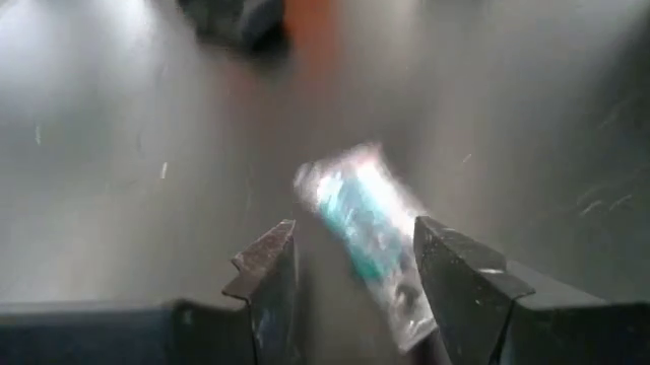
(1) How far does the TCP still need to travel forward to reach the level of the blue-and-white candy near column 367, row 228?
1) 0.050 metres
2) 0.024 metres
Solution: 2) 0.024 metres
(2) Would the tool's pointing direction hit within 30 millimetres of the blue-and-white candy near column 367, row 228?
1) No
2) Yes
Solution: 2) Yes
